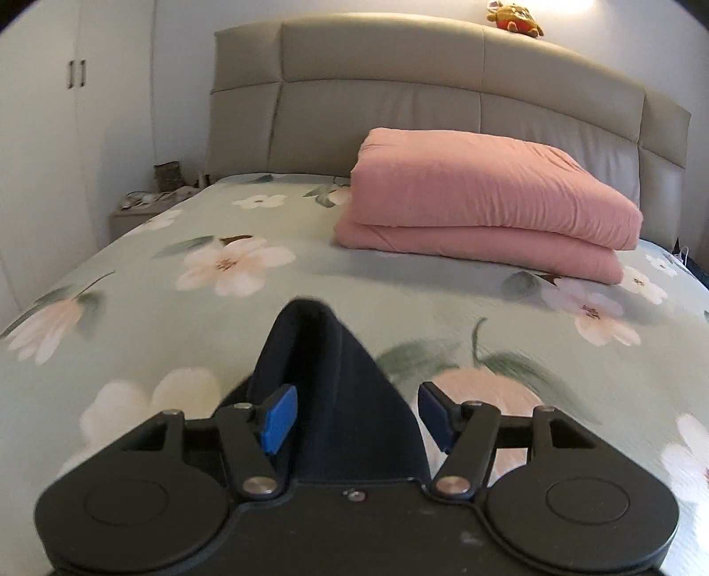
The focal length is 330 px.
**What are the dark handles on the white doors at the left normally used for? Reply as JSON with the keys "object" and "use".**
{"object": "door handles", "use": "pulling the doors open and pushing them closed"}

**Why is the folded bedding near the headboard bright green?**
The folded bedding near the headboard is pink, not bright green.

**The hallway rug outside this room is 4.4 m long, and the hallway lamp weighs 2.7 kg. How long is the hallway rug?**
The hallway rug is 4.4 m long.

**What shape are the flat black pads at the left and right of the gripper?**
The flat black pads are round.

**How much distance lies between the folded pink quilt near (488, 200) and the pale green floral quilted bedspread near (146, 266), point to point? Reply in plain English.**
It's about 63.1 cm.

